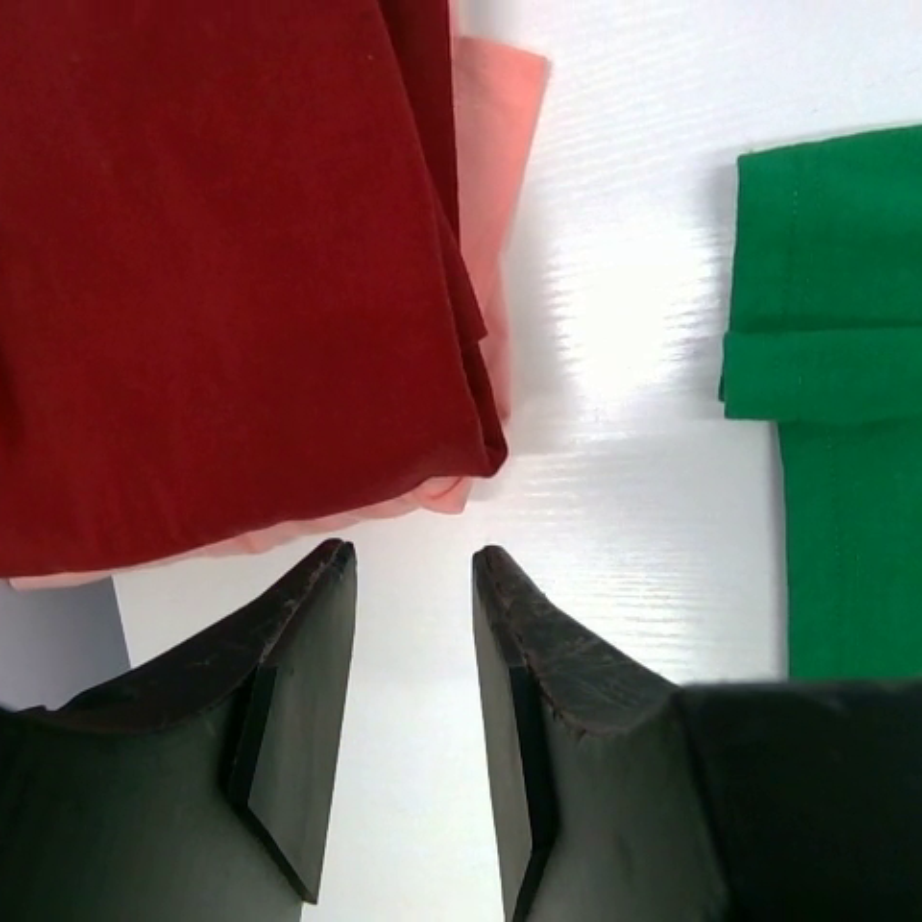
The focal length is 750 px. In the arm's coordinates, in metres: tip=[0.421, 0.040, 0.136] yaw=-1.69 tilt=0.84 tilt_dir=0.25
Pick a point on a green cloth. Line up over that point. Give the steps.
Green cloth: at (886, 337)
Spot straight below the gripper: (549, 478)
Offset right in the image ≈ 0.098 m
Offset up in the image ≈ 0.045 m
Image right, in the arm's axes = (cos(yaw), sin(yaw)) = (cos(-1.69), sin(-1.69)) = (-0.119, -0.993)
Image up, in the arm's axes = (-sin(yaw), cos(yaw)) = (0.993, -0.119)
Move = offset right × image right + offset up × image up = 0.098 × (-0.119, -0.993) + 0.045 × (0.993, -0.119) = (0.033, -0.103) m
New position = tip + move = (0.421, 0.040) + (0.033, -0.103) = (0.454, -0.063) m
Distance to move = √(0.033² + (-0.103)²) = 0.108 m
Lined up before the move (within 0.02 m)? 0.108 ≥ 0.02, so no
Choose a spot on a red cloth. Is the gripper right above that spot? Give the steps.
Red cloth: at (118, 244)
Spot straight below the gripper: (549, 478)
Offset right in the image ≈ -0.123 m
Offset up in the image ≈ 0.078 m
Image right, in the arm's axes = (cos(yaw), sin(yaw)) = (cos(-1.69), sin(-1.69)) = (-0.119, -0.993)
Image up, in the arm's axes = (-sin(yaw), cos(yaw)) = (0.993, -0.119)
Move = offset right × image right + offset up × image up = -0.123 × (-0.119, -0.993) + 0.078 × (0.993, -0.119) = (0.092, 0.113) m
New position = tip + move = (0.421, 0.040) + (0.092, 0.113) = (0.513, 0.153) m
Distance to move = √(0.092² + 0.113²) = 0.146 m
Lined up (within 0.02 m)? 0.146 ≥ 0.02, so no
